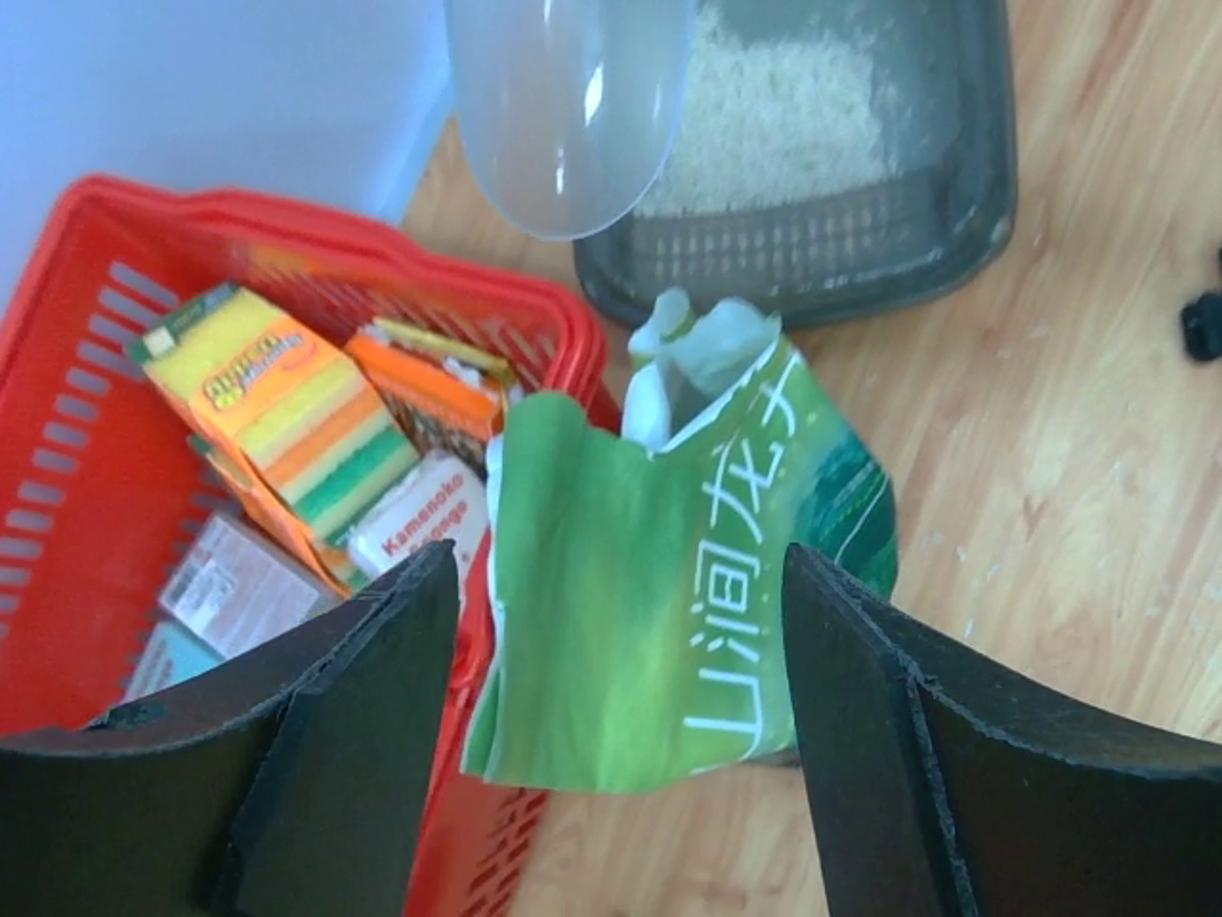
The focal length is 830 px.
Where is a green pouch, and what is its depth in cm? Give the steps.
Pixel: (648, 520)
Opposite edges: (669, 782), (710, 314)
Span in pixels = √((710 - 669)² + (782 - 314)²) = 470 px
True span ≈ 17.0 cm
Depth = focal length · true span / span in pixels = 830 · 17.0 / 470 = 30.0 cm
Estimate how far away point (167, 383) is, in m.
0.431
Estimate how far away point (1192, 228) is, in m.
0.470
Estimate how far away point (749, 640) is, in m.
0.336
